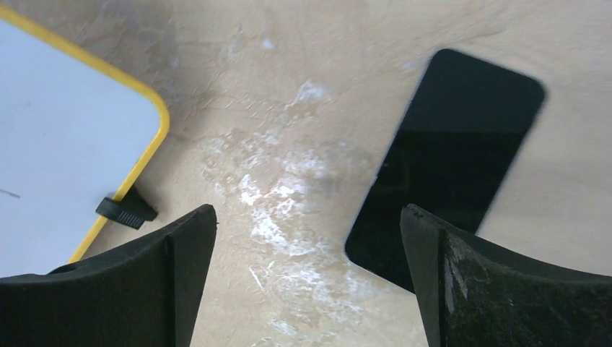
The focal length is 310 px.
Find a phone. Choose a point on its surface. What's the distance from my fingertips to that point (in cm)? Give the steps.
Where the fingertips would meet: at (308, 210), depth ≈ 15.0 cm
Phone: at (475, 106), depth ≈ 18.8 cm
Ahead = object depth − fingertip depth = 18.8 − 15.0 = 3.8 cm
Right of the fingertips ≈ 10.0 cm
Down from the fingertips ≈ -5.9 cm
Total distance = √(ahead² + right² + down²) = √(3.8² + 10.0² + (-5.9)²) = 12.2 cm
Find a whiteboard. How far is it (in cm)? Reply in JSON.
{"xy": [84, 122], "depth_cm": 18.6}
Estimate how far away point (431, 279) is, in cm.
11.2
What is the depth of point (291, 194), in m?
0.220
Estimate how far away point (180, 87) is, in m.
0.236
